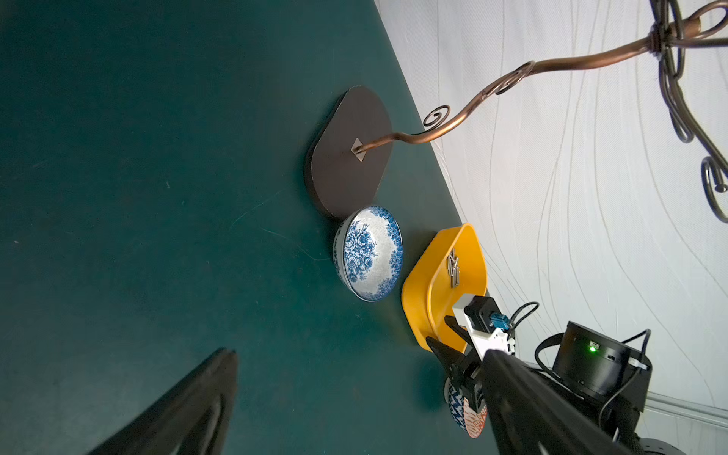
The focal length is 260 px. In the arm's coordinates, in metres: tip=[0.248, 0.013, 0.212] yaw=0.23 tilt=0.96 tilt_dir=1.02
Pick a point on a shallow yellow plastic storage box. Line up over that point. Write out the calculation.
Shallow yellow plastic storage box: pixel (423, 308)
Going straight down, the gripper lands at: (208, 305)
Error right in the image: about 0.288 m
Error up in the image: about -0.030 m
Image right, in the arm's axes = (cos(yaw), sin(yaw)) = (cos(0.23), sin(0.23)) = (0.974, 0.228)
Image up, in the arm's axes = (-sin(yaw), cos(yaw)) = (-0.228, 0.974)
Move = error right * image right + error up * image up = 0.288 * (0.974, 0.228) + (-0.030) * (-0.228, 0.974) = (0.287, 0.036) m
Goal = tip + move = (0.248, 0.013) + (0.287, 0.036) = (0.535, 0.049) m
Length of the move = sqrt(0.287^2 + 0.036^2) = 0.289 m
Lined up before moving (within 0.02 m)? 0.289 >= 0.02, so no
